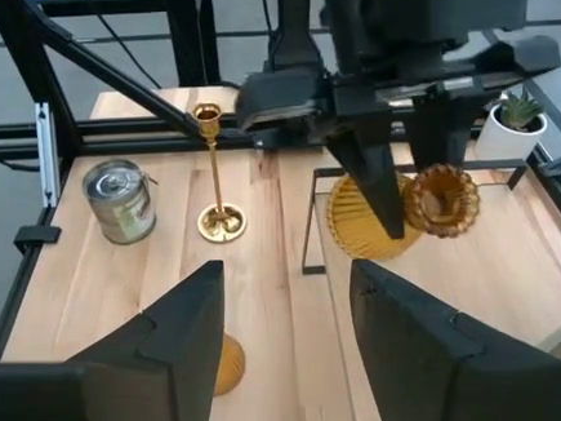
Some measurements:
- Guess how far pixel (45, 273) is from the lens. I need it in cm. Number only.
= 52.9
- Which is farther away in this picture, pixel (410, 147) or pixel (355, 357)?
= pixel (355, 357)
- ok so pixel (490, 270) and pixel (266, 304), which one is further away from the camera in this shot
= pixel (266, 304)
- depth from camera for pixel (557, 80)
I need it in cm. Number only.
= 235.8
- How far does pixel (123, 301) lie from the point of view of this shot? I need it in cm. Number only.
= 50.5
